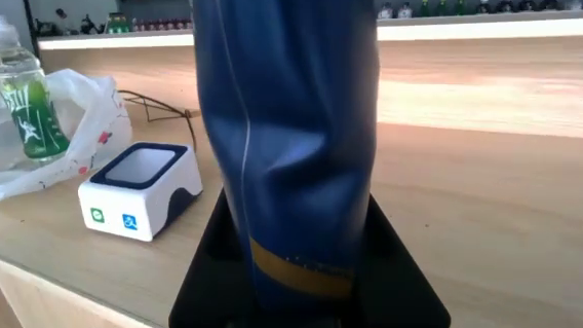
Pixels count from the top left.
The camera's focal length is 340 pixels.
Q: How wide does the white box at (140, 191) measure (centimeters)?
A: I'd say 14.9 centimeters.
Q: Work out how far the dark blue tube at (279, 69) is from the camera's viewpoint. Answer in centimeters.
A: Estimated at 5.0 centimeters.
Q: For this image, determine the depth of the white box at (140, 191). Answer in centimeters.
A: It's 37.2 centimeters away.
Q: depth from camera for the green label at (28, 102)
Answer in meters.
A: The depth is 0.588 meters.
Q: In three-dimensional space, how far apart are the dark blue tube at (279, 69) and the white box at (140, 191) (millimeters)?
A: About 354 millimeters.
